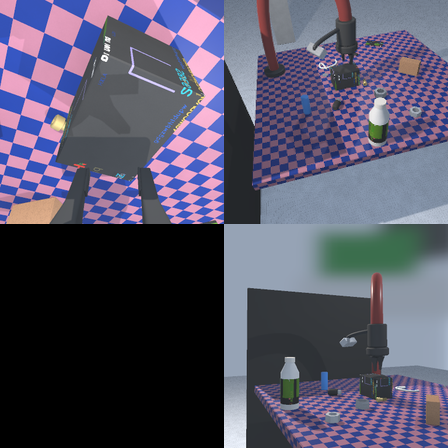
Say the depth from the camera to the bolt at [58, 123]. Approx. 217 mm
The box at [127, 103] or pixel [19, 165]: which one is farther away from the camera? Pixel [19, 165]
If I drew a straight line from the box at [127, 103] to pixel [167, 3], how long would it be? Approx. 86 mm
